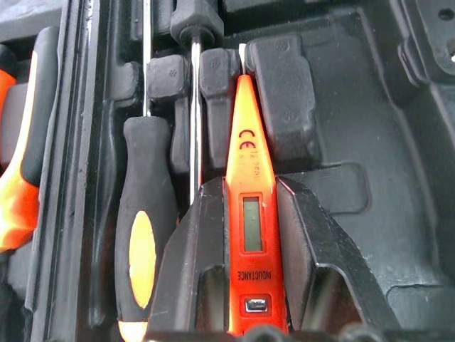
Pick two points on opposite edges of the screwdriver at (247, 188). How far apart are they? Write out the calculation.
True size ≈ 1.5 cm
Opposite edges: (227, 190), (275, 187)
Size in pixels = sqrt((275 - 227)^2 + (190 - 187)^2) = 48 px
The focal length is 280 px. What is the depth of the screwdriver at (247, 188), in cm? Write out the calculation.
Depth = focal length * true size / size in pixels = 280 * 1.5 / 48 = 8.8 cm
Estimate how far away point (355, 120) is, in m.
0.11
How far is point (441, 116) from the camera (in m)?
0.09
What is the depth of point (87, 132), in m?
0.11
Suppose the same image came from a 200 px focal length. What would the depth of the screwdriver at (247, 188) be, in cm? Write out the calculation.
Depth = focal length * true size / size in pixels = 200 * 1.5 / 48 = 6.2 cm
